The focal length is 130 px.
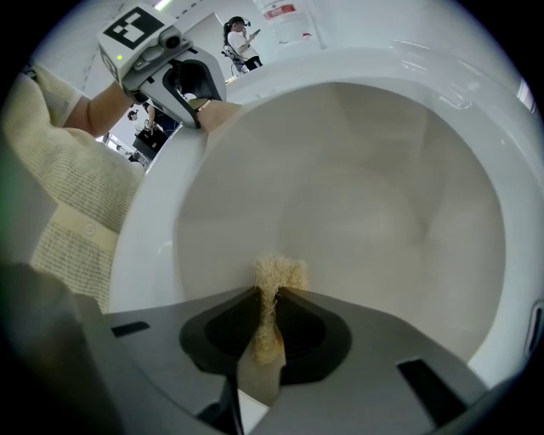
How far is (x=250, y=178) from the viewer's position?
0.443 feet

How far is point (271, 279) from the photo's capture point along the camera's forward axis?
0.105 meters

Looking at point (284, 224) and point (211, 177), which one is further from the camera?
point (284, 224)

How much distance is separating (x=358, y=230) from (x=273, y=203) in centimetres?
9.9

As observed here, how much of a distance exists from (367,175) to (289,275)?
5.65 inches

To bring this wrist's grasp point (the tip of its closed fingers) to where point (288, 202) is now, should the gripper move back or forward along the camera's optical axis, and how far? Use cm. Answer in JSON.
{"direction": "forward", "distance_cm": 4.0}

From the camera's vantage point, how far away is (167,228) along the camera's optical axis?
9.4 centimetres

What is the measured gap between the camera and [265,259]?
0.113 metres

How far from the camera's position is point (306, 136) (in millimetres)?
130

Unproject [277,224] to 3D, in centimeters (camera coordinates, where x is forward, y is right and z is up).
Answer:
(14.4, 0.8, -0.1)

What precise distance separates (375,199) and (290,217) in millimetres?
101

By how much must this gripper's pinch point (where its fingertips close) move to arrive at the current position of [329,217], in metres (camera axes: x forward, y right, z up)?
(0.030, 0.073, 0.059)

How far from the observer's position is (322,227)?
0.136m

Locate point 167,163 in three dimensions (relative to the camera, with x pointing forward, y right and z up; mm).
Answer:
(120, -120, 71)

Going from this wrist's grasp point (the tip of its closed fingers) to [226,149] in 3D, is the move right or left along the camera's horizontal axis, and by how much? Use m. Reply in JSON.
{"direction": "left", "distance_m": 0.036}

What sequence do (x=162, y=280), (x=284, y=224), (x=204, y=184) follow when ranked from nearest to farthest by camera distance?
(x=162, y=280), (x=204, y=184), (x=284, y=224)

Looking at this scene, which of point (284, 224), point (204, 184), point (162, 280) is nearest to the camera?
point (162, 280)

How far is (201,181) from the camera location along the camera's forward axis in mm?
108

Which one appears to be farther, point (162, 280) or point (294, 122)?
point (294, 122)

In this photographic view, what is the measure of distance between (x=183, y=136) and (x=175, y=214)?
0.381 ft

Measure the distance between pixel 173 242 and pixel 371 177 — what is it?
0.213 meters

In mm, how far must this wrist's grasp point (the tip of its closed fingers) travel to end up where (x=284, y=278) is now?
20

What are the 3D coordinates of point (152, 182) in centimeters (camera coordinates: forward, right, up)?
(11.2, -13.2, 4.6)

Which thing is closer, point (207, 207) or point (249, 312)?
point (249, 312)

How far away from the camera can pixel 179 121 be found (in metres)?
0.116

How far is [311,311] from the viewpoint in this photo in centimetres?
6.3

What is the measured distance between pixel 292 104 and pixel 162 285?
21.2 centimetres
